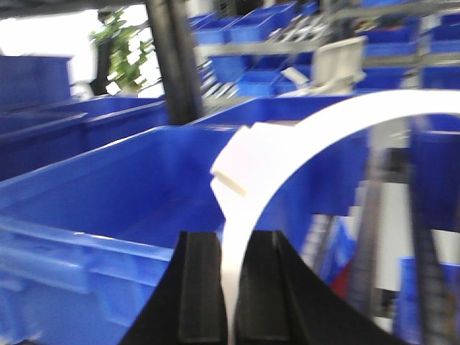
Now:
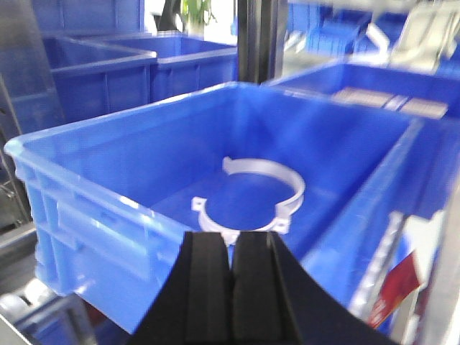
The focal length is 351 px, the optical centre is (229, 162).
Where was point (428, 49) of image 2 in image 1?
[339, 80]
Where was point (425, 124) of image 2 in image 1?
hidden
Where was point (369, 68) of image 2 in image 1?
[281, 99]
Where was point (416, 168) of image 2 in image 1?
[326, 173]
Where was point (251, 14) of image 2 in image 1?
[169, 68]
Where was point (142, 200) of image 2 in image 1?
hidden
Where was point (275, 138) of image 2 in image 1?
[206, 169]
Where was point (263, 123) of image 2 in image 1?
[192, 159]
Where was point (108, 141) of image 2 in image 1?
[42, 193]
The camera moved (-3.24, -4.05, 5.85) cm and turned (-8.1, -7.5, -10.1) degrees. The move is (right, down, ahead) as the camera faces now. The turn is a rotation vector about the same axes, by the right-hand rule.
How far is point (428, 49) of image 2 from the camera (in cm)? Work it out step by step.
Same point in image 1: (339, 80)
Lens distortion: small
Without the rotation = (339, 80) rotated by (8.1, 7.5, 10.1) degrees = (417, 47)
Parallax in x = 417 - 428 = -11 px
Pixels from centre = 417 - 229 = 188 px
Depth = (focal length * move right - pixels from centre * move ahead) / parallax = (351 * (-3.24) - 188 * 5.85) / (-11) = (-1137.24 - 1099.8) / (-11) = -2237.04 / (-11) = 203.4 cm
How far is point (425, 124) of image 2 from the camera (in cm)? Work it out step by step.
Same point in image 1: hidden, so can't triangulate
Depth by eye ~ 52.3 cm
